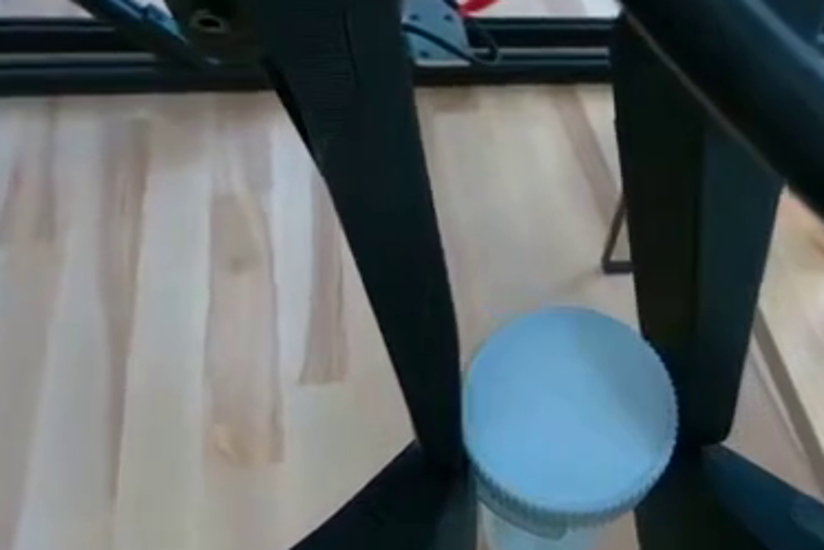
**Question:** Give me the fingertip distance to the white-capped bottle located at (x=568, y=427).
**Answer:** roughly 2.6 centimetres

